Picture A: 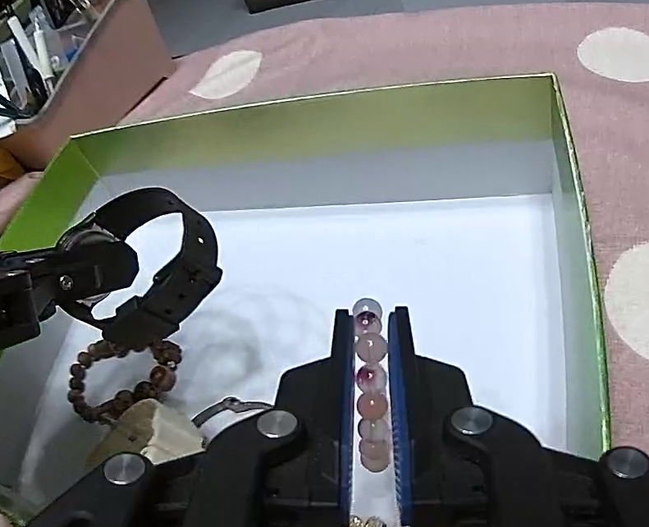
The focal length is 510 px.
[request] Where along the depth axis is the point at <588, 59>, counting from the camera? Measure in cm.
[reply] Approximately 29.3 centimeters
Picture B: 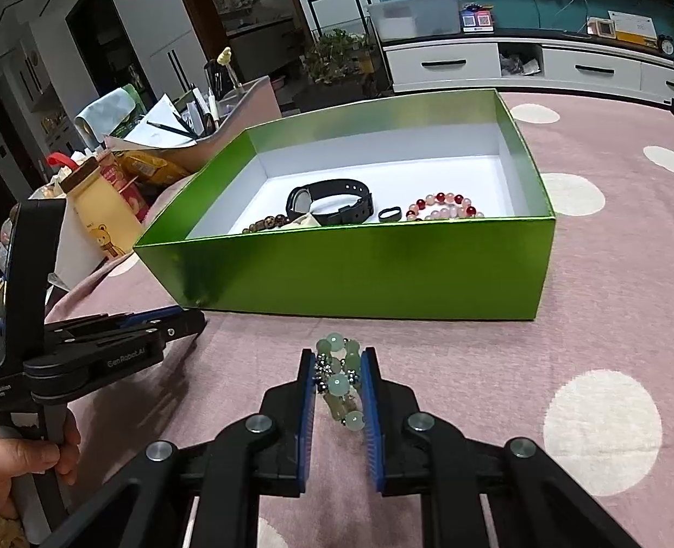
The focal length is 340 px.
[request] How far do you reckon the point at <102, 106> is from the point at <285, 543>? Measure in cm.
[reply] Approximately 73.2 centimeters
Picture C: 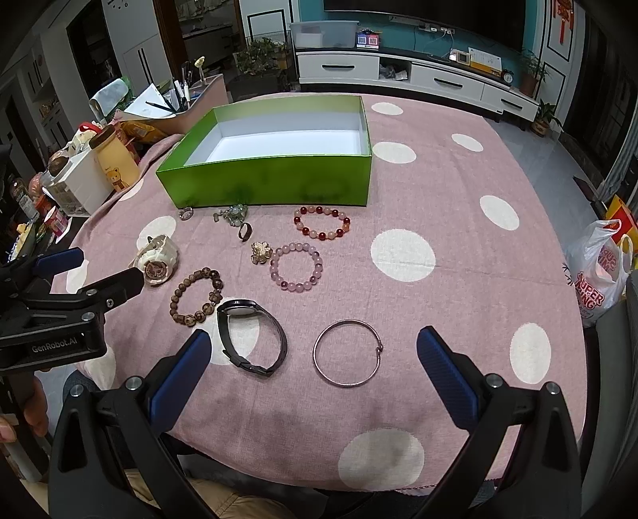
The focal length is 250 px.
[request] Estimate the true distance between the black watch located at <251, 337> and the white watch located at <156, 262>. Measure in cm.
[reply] Approximately 13.9 centimeters
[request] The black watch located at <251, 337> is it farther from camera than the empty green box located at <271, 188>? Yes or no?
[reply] No
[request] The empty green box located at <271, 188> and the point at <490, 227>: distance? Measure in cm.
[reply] Approximately 29.0 centimeters
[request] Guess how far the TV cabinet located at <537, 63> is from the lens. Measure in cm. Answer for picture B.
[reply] Approximately 126.3 centimeters
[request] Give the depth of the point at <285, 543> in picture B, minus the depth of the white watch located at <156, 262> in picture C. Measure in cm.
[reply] -11.4 centimeters
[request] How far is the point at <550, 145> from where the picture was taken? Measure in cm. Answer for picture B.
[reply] Approximately 29.2 centimeters
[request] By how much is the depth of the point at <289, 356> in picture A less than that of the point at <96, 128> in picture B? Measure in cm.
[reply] 24.3 centimeters
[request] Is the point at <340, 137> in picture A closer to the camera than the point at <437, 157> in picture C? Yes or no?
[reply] Yes
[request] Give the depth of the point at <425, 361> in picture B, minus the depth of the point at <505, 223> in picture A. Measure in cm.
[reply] -5.8 centimeters
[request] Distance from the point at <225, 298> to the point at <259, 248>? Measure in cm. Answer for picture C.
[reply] Approximately 6.3 centimeters
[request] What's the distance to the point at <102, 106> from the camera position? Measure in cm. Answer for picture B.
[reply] Approximately 47.9 centimeters
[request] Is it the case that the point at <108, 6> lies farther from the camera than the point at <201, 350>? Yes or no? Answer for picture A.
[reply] Yes
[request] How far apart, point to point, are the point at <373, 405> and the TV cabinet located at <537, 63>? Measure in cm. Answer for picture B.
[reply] Approximately 194.3 centimeters
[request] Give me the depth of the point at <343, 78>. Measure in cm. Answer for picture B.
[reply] Approximately 170.0 centimeters
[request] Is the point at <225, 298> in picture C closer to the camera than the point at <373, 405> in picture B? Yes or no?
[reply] No
